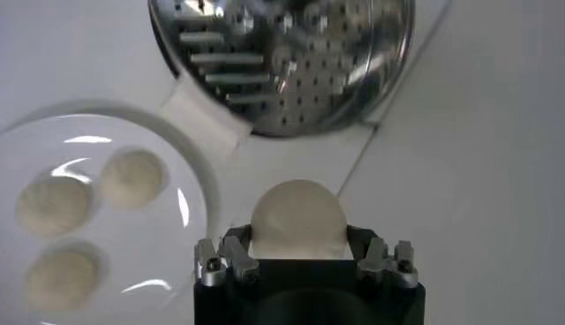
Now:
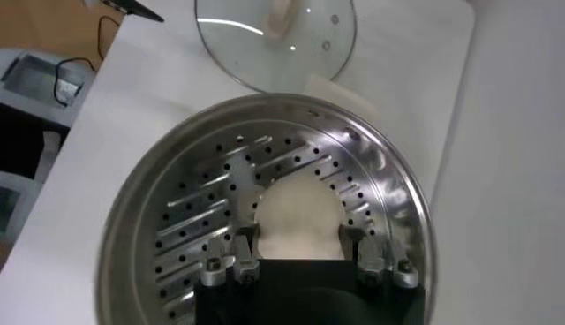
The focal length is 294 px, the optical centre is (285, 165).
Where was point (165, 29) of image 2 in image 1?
out of view
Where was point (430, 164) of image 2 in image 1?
[407, 88]
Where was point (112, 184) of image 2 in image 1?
out of view
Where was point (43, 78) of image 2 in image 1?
out of view
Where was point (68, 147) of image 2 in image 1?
out of view
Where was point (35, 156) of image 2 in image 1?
out of view
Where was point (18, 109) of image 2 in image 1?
out of view
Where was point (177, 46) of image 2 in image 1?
out of view
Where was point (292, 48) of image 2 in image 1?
out of view
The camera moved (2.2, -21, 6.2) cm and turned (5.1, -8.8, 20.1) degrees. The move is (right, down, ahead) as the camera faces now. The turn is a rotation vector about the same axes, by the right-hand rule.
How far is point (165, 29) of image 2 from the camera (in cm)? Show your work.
Match in image 1: out of view, so can't triangulate
Depth by eye ≈ 46.9 cm
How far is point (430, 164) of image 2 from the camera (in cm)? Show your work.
Match in image 1: (407, 88)
Lens distortion: small
With the camera's turn undone = (407, 88) rotated by (-5.1, 8.8, -20.1) degrees = (427, 64)
Shift in y = 64 − 164 = -100 px
Pixels from centre = 64 − 165 = -101 px
Depth = (focal length × move down − pixels from centre × move ahead) ÷ shift = (294 × (-21) − (-101) × 6.2) ÷ (-100) = (-6174 − (-626.2)) ÷ (-100) = -5547.8 ÷ (-100) = 55.5 cm
